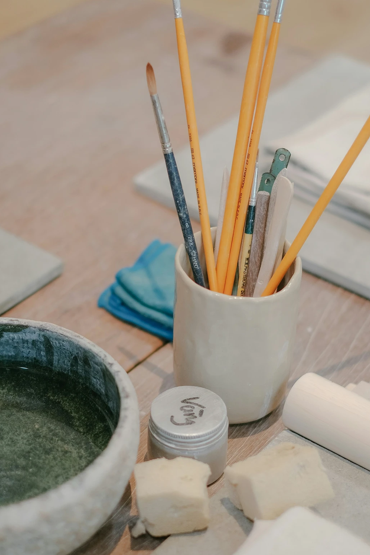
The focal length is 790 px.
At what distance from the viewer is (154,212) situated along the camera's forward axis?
0.91m

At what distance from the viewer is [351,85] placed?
117cm

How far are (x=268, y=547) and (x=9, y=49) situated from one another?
972 millimetres

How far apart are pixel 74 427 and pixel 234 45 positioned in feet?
2.85

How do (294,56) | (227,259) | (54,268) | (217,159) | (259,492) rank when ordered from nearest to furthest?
(259,492)
(227,259)
(54,268)
(217,159)
(294,56)

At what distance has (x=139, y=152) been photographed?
1.01 m

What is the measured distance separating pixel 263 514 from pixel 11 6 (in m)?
2.43

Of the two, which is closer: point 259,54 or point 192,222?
point 259,54

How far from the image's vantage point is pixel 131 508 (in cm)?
55

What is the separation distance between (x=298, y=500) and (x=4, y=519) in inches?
7.6

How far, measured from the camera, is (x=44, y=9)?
261 cm

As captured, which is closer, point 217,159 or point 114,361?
point 114,361

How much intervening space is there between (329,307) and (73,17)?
2.61ft

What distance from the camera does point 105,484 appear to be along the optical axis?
461mm

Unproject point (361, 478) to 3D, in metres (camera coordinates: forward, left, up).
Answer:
(0.56, -0.13, -0.14)

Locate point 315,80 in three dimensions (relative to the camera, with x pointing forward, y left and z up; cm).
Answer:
(118, -19, 29)

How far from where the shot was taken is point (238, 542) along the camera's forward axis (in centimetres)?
52

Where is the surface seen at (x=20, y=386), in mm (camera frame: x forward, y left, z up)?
(568, 119, -79)

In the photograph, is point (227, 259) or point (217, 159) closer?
point (227, 259)

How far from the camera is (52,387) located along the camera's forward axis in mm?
566

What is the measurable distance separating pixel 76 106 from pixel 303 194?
0.37 m

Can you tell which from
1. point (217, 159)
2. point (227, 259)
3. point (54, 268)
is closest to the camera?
point (227, 259)

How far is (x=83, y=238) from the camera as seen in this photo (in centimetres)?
86
